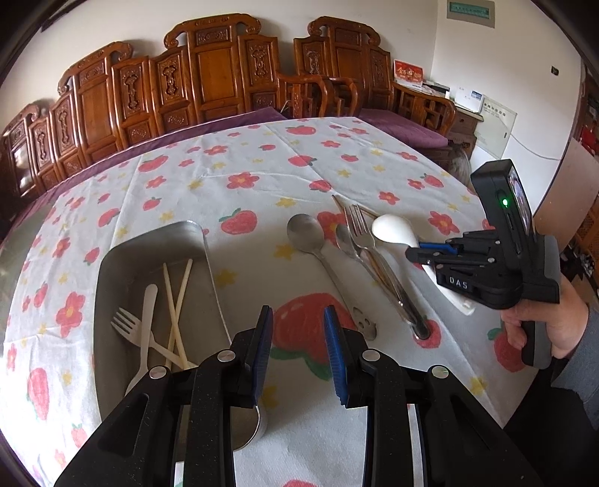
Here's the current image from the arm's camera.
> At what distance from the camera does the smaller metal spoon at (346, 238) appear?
26.5 centimetres
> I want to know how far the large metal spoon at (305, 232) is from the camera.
26.9 centimetres
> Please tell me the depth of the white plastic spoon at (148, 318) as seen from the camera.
18.3 centimetres
